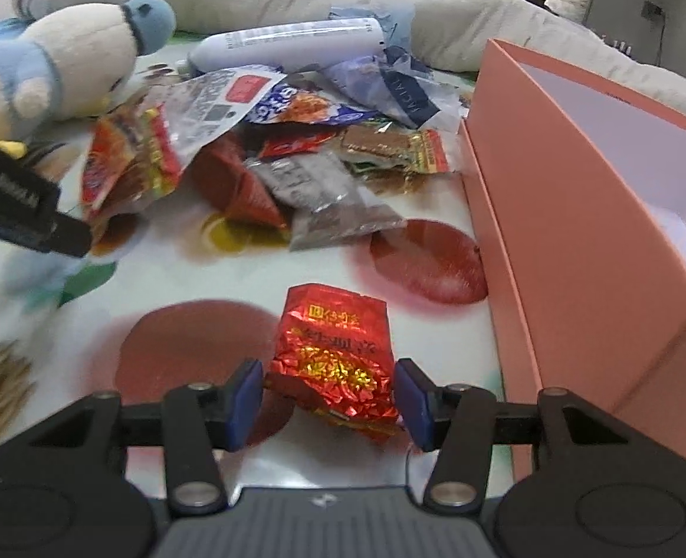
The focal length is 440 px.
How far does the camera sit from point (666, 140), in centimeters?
36.3
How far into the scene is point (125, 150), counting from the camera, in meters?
0.245
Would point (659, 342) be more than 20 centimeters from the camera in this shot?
No.
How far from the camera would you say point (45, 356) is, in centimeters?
17.0
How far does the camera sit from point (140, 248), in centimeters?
24.1
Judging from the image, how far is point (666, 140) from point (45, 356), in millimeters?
561
